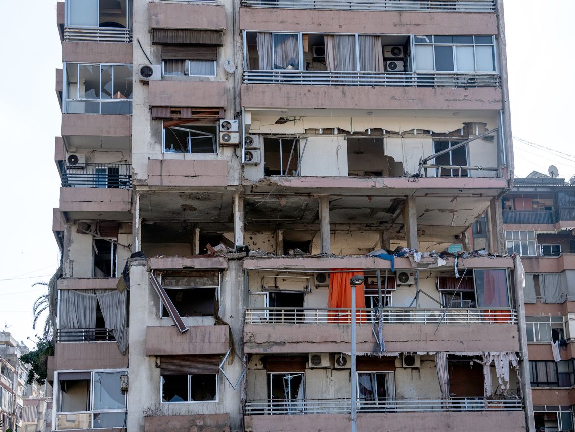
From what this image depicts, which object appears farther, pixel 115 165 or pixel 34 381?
pixel 34 381

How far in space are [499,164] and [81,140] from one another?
15445mm

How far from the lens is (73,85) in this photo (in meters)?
33.0

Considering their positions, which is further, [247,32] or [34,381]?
[34,381]

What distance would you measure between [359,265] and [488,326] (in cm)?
474

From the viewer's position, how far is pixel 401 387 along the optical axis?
29.7m

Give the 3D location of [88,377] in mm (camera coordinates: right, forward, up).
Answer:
(-6791, 29820, -5499)

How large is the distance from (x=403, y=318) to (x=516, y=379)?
172 inches

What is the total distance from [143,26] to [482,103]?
1248 centimetres

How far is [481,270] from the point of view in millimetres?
29893

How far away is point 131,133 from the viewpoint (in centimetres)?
3197

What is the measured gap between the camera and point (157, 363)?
28.1m

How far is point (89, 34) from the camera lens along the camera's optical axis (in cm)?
3291

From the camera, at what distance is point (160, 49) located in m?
31.2

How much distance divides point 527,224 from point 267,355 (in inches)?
1012

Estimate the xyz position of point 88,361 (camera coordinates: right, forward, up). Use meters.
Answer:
(-6.80, 29.87, -4.97)

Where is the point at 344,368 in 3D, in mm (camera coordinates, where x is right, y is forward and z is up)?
(1920, 29504, -5176)

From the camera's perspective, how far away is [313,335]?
28537 mm

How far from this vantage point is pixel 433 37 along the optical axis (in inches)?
1251

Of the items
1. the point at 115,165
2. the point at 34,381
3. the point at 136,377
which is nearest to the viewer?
the point at 136,377

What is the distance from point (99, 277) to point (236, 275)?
6421mm

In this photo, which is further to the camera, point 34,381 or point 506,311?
point 34,381

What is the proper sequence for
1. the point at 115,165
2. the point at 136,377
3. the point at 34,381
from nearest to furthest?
the point at 136,377, the point at 115,165, the point at 34,381
